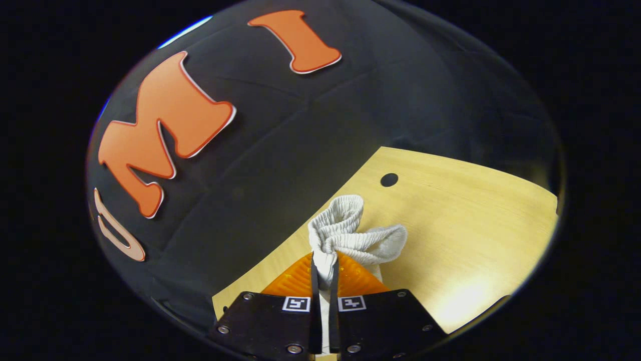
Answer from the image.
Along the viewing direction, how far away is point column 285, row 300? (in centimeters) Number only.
6.1

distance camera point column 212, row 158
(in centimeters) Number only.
28.5

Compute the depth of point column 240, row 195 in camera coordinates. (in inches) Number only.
14.2

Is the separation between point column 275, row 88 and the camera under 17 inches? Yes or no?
yes

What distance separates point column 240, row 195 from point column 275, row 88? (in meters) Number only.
0.304

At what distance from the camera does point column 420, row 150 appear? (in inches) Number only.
24.1

